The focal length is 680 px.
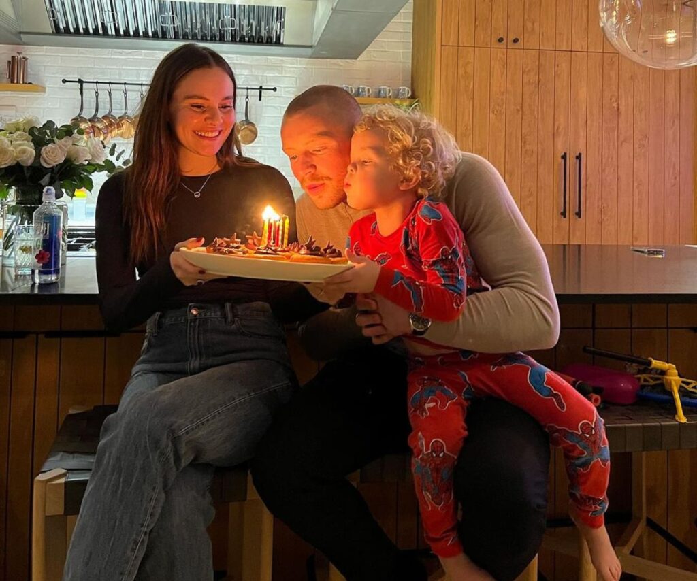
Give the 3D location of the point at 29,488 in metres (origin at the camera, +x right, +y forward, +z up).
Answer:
(-0.80, 1.71, -0.50)

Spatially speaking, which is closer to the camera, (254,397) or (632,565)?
(254,397)

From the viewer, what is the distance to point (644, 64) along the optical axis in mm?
2037

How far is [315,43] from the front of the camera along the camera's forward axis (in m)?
4.42

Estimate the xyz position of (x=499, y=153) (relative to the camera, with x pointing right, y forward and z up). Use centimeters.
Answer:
(90, 406, 82)

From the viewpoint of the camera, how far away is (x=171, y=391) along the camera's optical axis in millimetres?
1152

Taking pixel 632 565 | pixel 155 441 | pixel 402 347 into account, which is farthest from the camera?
pixel 632 565

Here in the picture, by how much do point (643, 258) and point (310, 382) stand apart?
4.76ft

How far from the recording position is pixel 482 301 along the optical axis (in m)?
1.20

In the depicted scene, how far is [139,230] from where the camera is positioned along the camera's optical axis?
1.42 m

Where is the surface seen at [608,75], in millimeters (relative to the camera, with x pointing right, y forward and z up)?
(1587, 4152, 1309)

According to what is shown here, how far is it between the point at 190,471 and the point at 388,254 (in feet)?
1.70

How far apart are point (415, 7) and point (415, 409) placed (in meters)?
3.90

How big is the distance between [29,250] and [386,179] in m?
0.97

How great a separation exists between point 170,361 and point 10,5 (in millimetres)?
3721

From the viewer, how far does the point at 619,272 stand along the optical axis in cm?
186

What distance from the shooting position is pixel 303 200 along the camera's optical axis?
5.07 feet

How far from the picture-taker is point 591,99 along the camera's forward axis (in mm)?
4141

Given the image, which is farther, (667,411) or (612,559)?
(667,411)

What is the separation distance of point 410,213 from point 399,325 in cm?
23

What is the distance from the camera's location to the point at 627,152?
418 cm

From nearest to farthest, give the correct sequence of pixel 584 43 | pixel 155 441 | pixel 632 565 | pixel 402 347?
1. pixel 155 441
2. pixel 402 347
3. pixel 632 565
4. pixel 584 43
